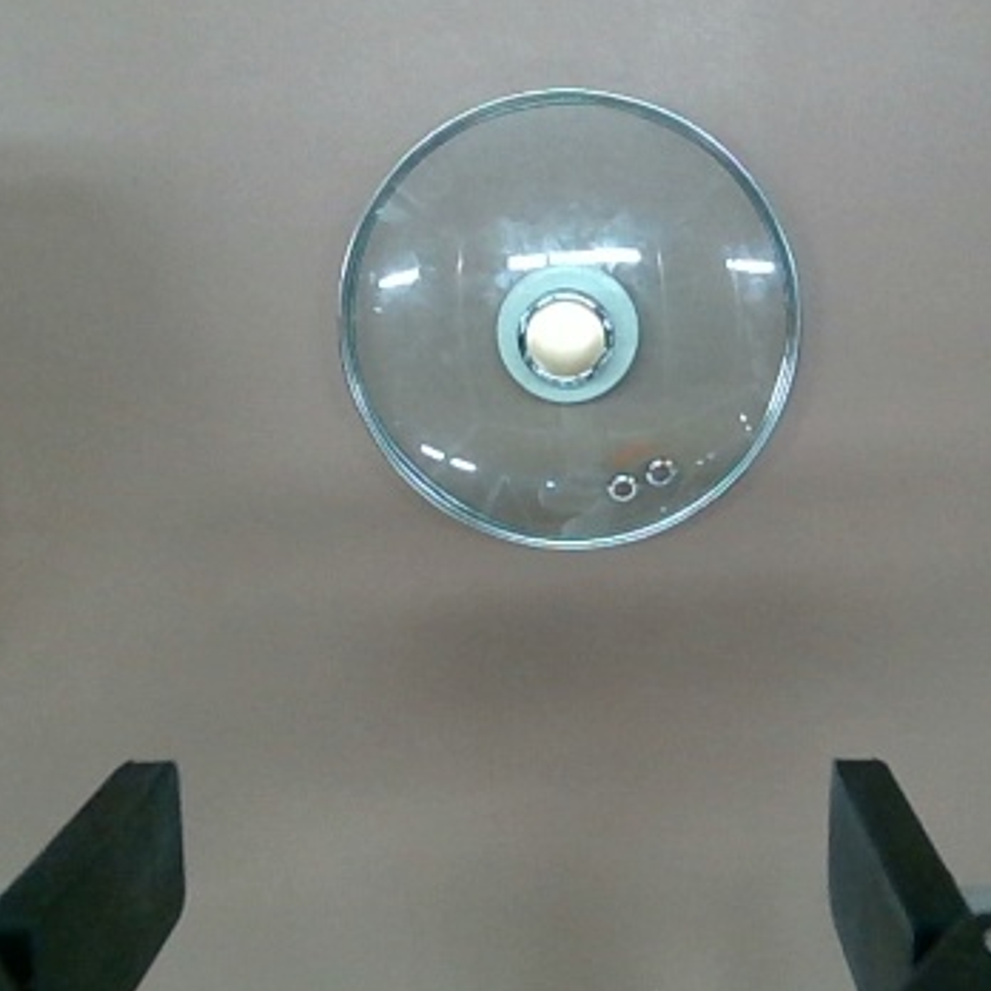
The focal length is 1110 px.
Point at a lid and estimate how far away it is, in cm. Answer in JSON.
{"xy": [573, 274], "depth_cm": 55.6}
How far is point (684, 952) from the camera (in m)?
0.62
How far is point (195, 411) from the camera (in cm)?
58.9
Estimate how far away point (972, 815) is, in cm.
60.4
